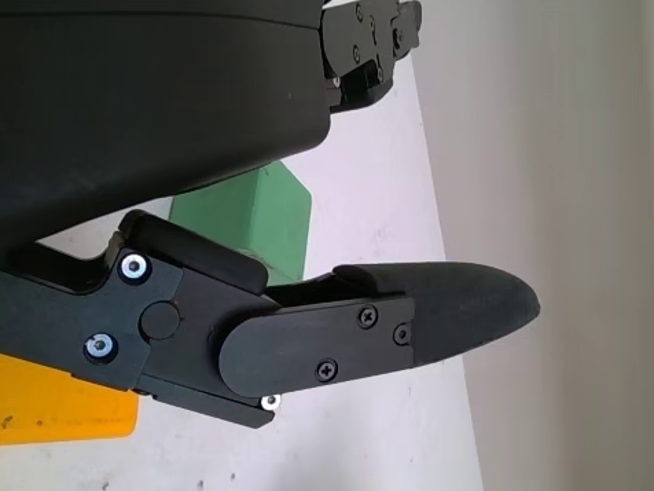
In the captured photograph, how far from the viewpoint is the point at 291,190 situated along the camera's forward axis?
0.790ft

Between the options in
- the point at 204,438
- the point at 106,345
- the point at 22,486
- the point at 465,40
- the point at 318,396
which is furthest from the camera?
the point at 465,40

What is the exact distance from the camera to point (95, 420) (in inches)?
5.03

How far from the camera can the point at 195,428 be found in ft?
0.758

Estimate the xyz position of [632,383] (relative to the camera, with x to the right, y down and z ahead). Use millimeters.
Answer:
(306, 139, 560)

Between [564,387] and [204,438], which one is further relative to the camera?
[564,387]

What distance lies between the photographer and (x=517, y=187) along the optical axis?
21.34 inches

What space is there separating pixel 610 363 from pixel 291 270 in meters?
0.459

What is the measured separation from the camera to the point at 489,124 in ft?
1.752

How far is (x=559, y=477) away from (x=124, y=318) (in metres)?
0.675

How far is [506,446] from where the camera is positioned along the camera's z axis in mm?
637

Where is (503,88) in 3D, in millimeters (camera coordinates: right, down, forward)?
(163, -145, 518)

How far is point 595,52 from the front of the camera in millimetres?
474

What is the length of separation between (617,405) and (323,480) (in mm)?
393

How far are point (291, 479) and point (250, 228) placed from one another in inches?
6.28

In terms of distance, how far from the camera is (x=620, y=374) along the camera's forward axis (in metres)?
0.563

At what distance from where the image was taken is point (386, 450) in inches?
16.26

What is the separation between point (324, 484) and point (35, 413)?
0.245 m

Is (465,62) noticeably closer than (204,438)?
No

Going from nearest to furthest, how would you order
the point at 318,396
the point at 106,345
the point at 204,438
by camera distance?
1. the point at 106,345
2. the point at 204,438
3. the point at 318,396

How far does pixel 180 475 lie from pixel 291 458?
0.089 meters

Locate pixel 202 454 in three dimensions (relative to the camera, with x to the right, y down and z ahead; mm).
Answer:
(-55, 93, 233)
